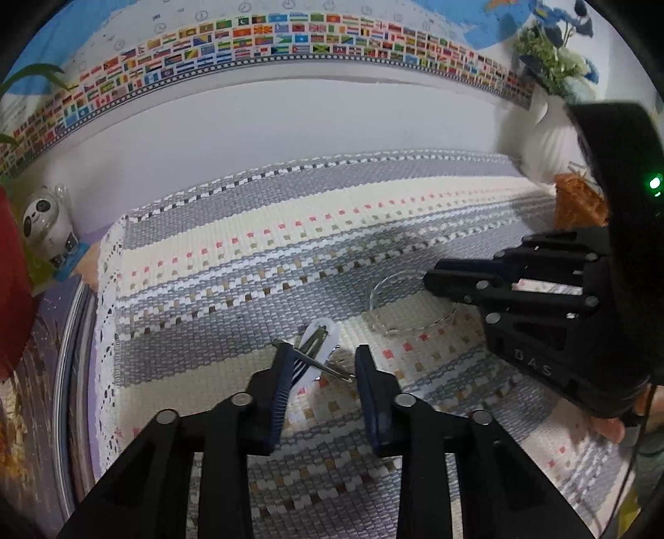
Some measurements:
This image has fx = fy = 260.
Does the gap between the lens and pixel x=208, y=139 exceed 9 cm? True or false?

true

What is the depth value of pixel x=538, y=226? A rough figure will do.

23 cm

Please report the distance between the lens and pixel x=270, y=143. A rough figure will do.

24 cm

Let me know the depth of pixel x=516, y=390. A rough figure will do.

12 cm

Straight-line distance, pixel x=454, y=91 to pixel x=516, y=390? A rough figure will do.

36 cm

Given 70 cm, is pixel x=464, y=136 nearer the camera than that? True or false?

true

